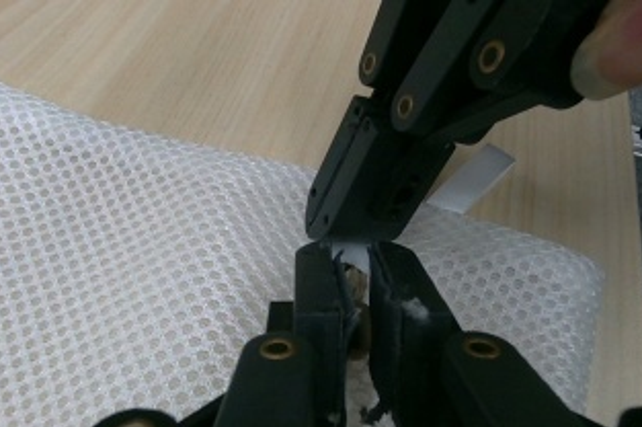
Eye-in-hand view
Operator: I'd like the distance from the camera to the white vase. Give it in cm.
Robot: Not in the image.
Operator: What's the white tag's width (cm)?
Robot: 1.1 centimeters.
